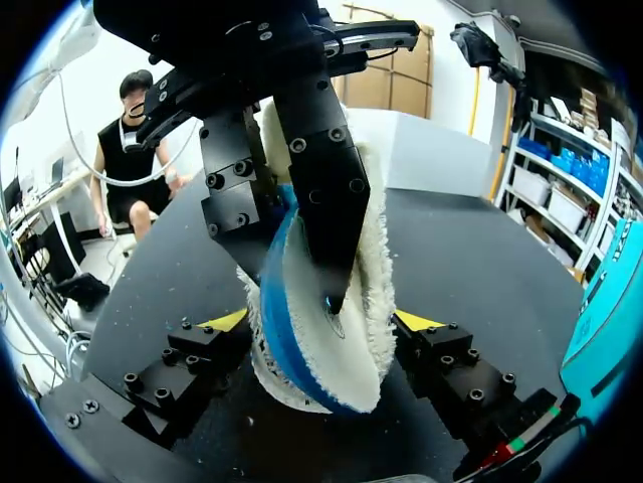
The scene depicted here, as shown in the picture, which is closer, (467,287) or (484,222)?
(467,287)

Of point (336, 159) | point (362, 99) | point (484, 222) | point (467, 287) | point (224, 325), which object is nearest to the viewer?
point (336, 159)

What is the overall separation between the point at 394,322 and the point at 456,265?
15.0 centimetres

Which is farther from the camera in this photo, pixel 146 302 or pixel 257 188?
pixel 146 302

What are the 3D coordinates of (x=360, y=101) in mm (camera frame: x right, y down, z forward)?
(259, -938, 1221)

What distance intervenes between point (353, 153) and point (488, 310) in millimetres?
184

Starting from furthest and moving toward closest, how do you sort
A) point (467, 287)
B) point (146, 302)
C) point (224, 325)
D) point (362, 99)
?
point (362, 99), point (467, 287), point (146, 302), point (224, 325)

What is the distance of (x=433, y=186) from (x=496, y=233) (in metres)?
0.17

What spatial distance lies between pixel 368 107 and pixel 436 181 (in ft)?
3.88

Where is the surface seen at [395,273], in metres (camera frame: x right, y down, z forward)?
(0.065, 0.030, 0.180)

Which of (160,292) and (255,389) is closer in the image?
(255,389)

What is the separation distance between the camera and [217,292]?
0.14m

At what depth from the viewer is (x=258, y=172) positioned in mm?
70

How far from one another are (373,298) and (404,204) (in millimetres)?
257

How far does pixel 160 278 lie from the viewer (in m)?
0.15

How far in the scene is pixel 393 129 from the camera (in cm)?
31.7

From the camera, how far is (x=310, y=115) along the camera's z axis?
0.204 feet

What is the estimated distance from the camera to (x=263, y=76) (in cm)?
6.1

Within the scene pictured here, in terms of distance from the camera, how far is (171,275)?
15.1 cm

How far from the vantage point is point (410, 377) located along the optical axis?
0.242ft

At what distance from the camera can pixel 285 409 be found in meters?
0.08

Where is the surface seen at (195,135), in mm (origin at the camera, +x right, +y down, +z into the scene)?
(-944, -771, 1248)

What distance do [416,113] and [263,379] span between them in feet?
5.86
